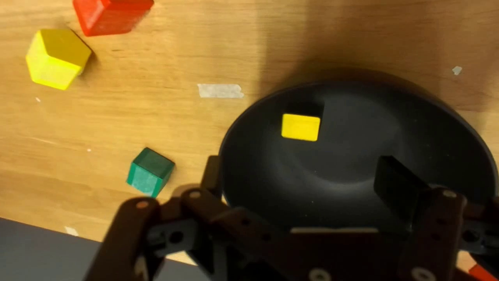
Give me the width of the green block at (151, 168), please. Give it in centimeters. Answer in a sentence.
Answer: The width across the green block at (151, 168) works out to 4.0 cm.
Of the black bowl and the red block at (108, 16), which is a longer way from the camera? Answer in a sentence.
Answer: Between the red block at (108, 16) and the black bowl, the one that lies farther from the camera is the black bowl.
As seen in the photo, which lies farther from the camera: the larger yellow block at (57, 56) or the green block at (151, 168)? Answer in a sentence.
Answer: In this photo, of the larger yellow block at (57, 56) and the green block at (151, 168), the more distant one is the green block.
